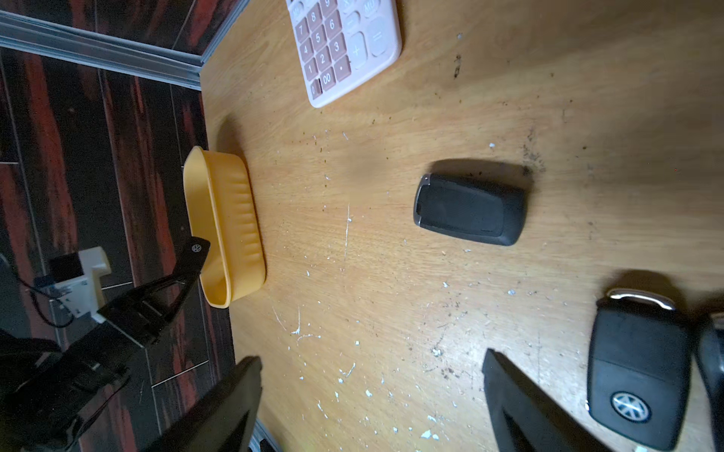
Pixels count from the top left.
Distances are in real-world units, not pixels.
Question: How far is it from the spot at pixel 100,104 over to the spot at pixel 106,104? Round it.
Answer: It comes to 1 cm.

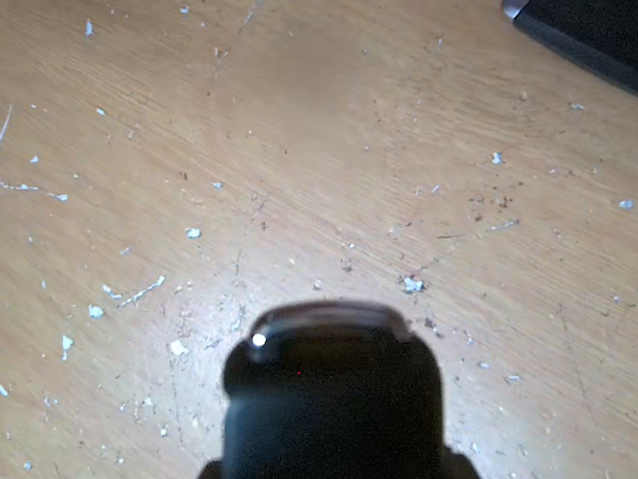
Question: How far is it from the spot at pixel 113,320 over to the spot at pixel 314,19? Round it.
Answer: It comes to 17 cm.

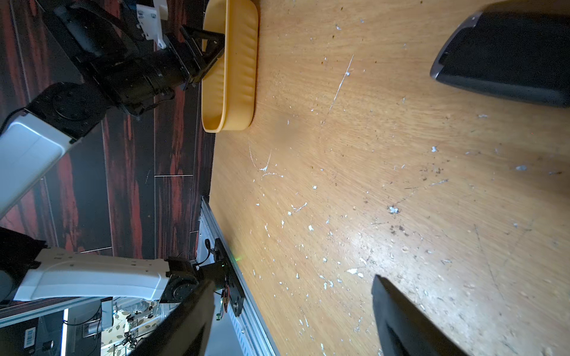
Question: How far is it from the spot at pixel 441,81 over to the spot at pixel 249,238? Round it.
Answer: It comes to 39 cm.

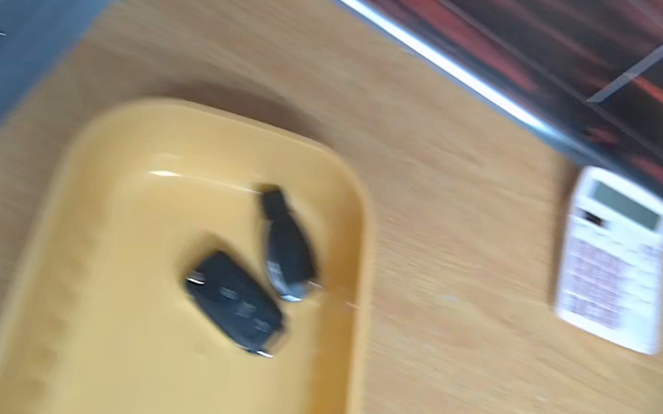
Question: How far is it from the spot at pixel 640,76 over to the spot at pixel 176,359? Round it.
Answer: It comes to 45 cm.

